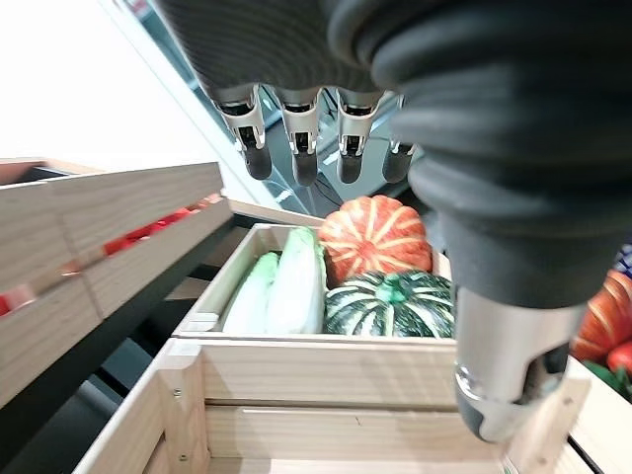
Q: camera to the spot at x=314, y=53 distance pls
(A) 3.6 cm (B) 7.0 cm
A: B
Q: Does the camera see the spot at x=506, y=378 from a shorter distance than the spot at x=160, y=446?
(A) Yes (B) No
A: A
Q: What is the distance between the camera and the spot at x=512, y=440?
(A) 15.5 cm (B) 7.2 cm (C) 71.4 cm (D) 33.3 cm
A: D
Q: What distance is the spot at x=23, y=256 from the camera at?
(A) 4.3 cm (B) 20.2 cm (C) 9.4 cm
A: B
Q: How far does the camera sit from the spot at x=284, y=343?
(A) 30.1 cm (B) 19.8 cm (C) 45.7 cm
A: A
Q: Estimate how far the spot at x=506, y=378 lies from the spot at x=160, y=446 in the physical scene.
(A) 70.6 cm (B) 115.4 cm (C) 43.2 cm (D) 26.5 cm
A: D
Q: From this vantage point, how far off is the spot at x=616, y=328?
(A) 179.1 cm (B) 76.4 cm (C) 49.9 cm (D) 117.0 cm
A: C
